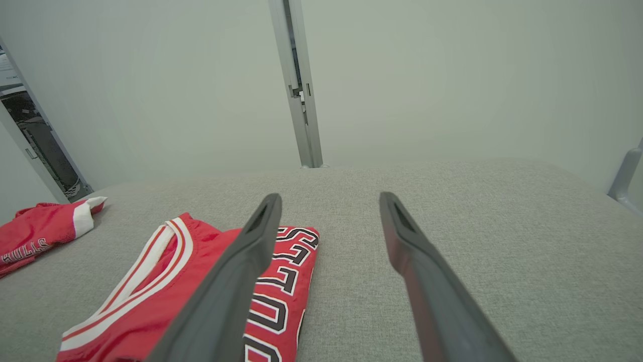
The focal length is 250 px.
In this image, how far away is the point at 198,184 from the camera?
0.518 m

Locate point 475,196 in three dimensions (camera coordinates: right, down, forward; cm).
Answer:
(22.6, 2.5, 35.7)

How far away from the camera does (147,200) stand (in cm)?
47.9

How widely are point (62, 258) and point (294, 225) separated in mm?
357

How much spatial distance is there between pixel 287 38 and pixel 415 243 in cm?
72.2

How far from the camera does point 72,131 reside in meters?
0.906

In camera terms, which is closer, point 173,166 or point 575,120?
point 575,120

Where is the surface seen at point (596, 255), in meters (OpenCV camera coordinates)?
(0.293, 0.081, 0.247)

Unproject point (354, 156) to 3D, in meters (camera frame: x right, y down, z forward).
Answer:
(0.110, -0.075, 0.805)

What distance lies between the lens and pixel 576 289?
218 millimetres

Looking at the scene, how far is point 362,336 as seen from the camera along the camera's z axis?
0.691 feet

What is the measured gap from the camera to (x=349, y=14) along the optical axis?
2.029ft

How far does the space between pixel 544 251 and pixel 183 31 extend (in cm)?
91.0

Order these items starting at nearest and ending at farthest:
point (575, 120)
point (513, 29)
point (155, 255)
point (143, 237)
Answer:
1. point (155, 255)
2. point (143, 237)
3. point (513, 29)
4. point (575, 120)

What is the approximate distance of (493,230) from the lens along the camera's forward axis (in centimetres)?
29.3

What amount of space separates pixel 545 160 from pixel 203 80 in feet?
3.500

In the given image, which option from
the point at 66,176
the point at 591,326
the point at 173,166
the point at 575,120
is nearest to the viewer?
the point at 591,326

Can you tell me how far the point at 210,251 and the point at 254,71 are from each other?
597 millimetres

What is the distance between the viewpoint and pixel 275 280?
0.746ft

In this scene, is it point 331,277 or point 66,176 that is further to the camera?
point 66,176

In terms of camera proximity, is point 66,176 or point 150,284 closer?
point 150,284

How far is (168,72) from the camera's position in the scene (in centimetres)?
74.9

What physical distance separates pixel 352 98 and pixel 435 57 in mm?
236
